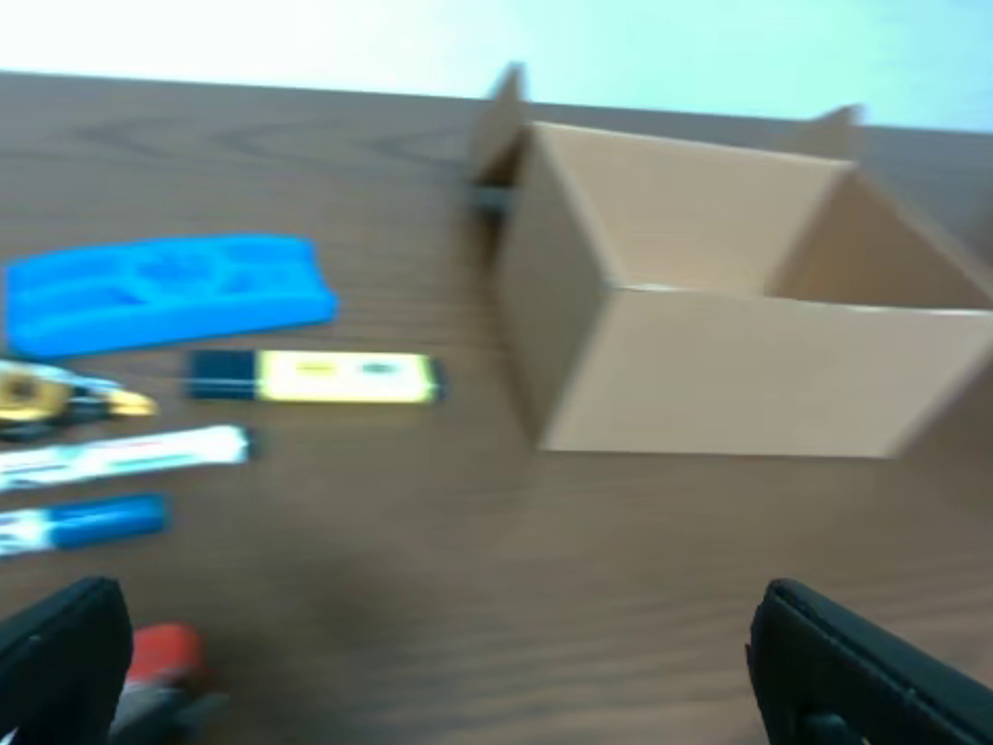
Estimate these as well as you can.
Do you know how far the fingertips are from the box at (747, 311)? 21.2 cm
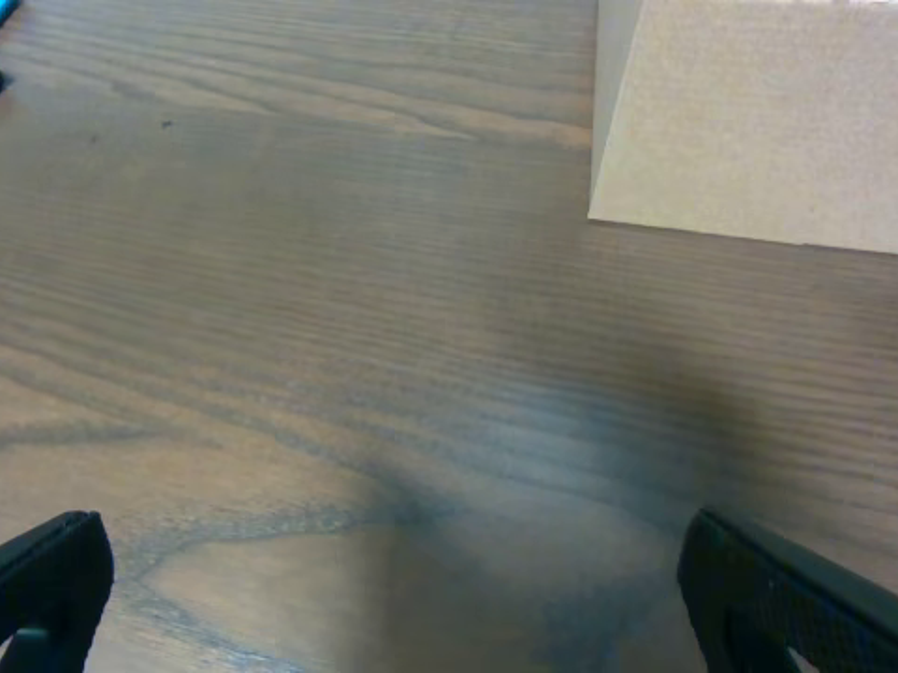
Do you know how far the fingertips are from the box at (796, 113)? 20.3 cm
